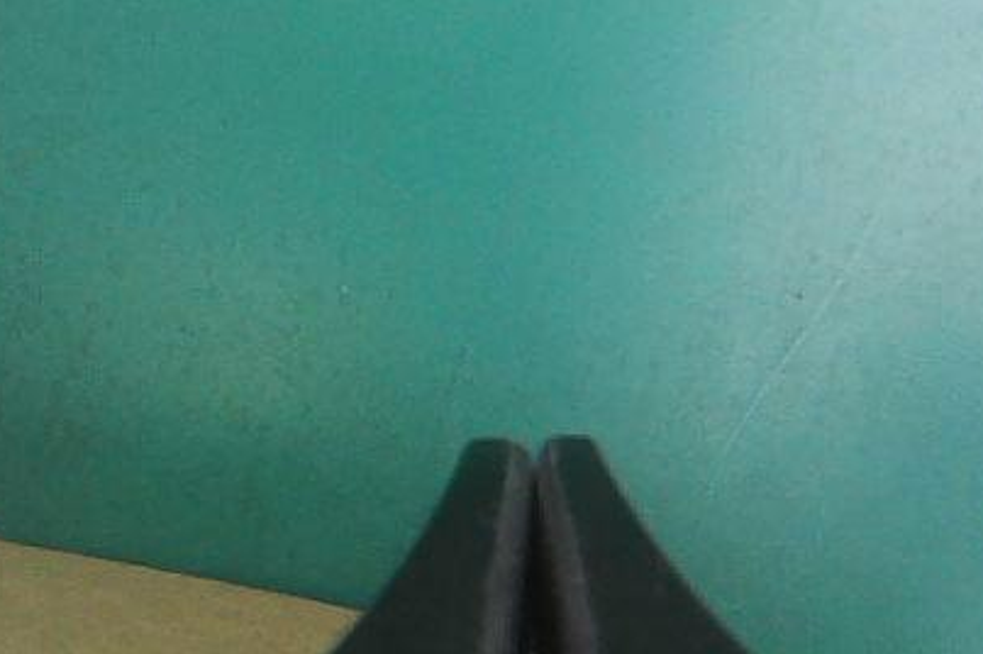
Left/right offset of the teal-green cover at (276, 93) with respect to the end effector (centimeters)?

Left 7.0 cm

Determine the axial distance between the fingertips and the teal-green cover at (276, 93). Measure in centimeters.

23.5 cm

